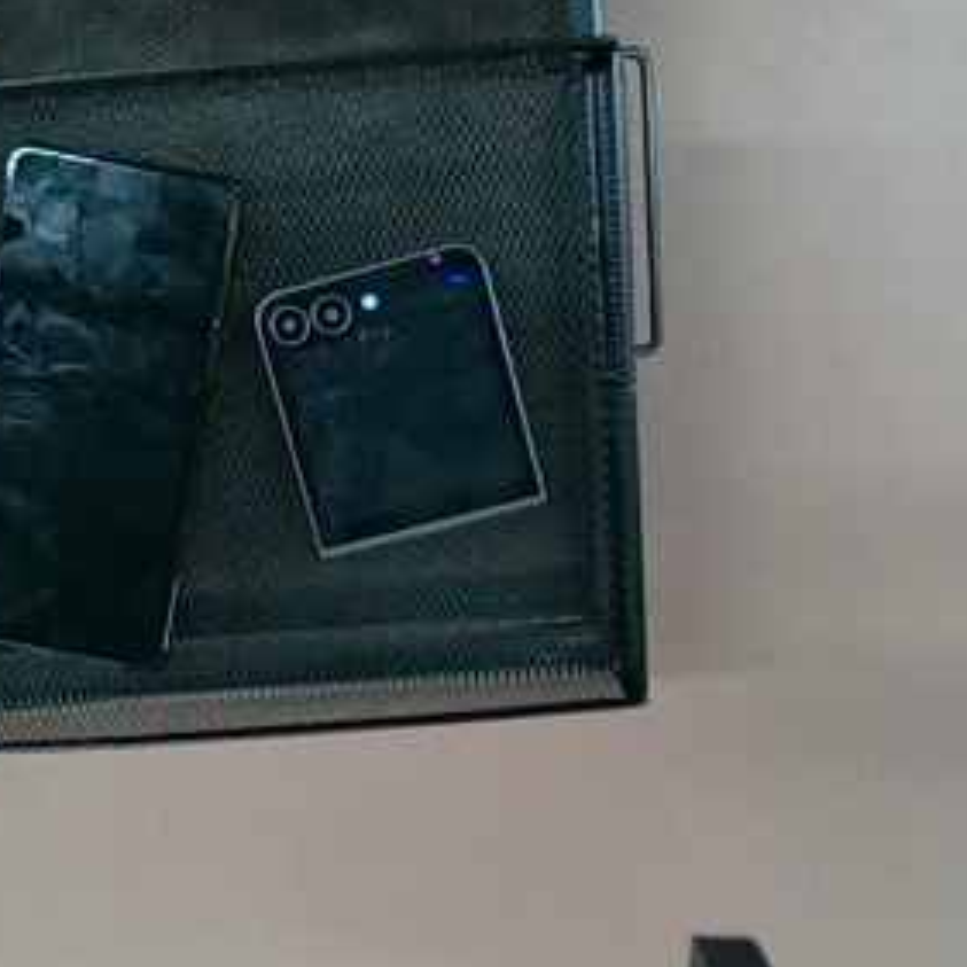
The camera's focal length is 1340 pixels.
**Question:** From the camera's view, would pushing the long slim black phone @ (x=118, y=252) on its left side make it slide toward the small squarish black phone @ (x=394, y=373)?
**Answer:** yes

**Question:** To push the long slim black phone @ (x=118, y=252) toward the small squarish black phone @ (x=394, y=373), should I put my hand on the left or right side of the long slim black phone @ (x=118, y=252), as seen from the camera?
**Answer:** left

